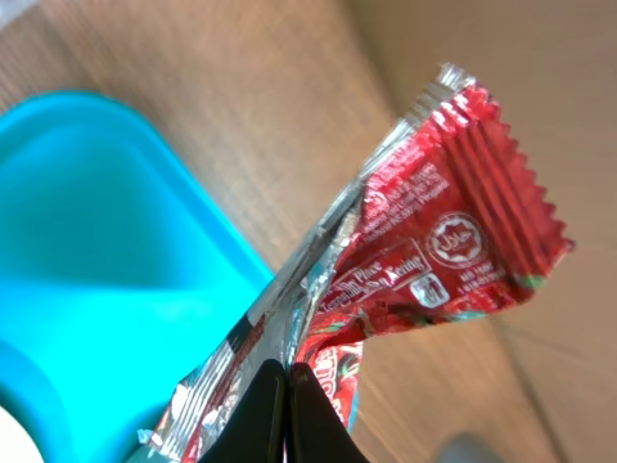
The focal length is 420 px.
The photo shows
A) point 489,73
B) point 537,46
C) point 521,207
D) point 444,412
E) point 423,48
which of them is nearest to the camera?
point 521,207

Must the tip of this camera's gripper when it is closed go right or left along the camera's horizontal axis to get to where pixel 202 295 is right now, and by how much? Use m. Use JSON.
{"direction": "left", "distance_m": 0.062}

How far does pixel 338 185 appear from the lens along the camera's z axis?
307 mm

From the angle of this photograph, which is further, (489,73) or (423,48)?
(423,48)

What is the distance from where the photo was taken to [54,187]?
0.214 metres

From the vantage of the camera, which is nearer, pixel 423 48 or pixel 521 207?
pixel 521 207

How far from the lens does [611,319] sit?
291 mm

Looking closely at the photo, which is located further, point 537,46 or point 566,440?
point 566,440

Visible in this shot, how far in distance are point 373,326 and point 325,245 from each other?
31 mm

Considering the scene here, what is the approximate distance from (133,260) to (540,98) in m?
0.241

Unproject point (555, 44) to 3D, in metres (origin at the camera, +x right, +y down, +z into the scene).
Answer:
(0.116, -0.088, 0.201)

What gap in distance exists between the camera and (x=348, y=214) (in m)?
0.111

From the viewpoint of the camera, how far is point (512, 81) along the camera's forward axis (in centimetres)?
22.9

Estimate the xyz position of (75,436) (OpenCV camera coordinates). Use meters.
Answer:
(-0.137, 0.120, 0.236)

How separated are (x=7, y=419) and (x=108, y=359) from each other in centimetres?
5.6

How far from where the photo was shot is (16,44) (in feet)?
0.659

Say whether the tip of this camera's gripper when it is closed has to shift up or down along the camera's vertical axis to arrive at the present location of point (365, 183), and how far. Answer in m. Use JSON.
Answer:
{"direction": "up", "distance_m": 0.047}

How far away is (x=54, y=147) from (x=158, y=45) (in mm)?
82

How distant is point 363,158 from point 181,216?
0.463 feet

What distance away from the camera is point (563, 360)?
36.6 cm

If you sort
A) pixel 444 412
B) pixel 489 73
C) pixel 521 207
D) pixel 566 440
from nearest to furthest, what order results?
pixel 521 207, pixel 489 73, pixel 444 412, pixel 566 440

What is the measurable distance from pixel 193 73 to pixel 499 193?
20.3 centimetres

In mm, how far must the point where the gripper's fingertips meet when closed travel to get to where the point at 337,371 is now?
45

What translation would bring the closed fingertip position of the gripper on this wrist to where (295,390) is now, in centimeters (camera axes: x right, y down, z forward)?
(0.3, -0.5, -1.8)

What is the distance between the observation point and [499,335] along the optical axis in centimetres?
41.7

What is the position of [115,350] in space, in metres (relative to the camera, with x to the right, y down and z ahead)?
(-0.115, 0.071, 0.241)

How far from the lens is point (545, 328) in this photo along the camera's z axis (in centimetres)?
35.3
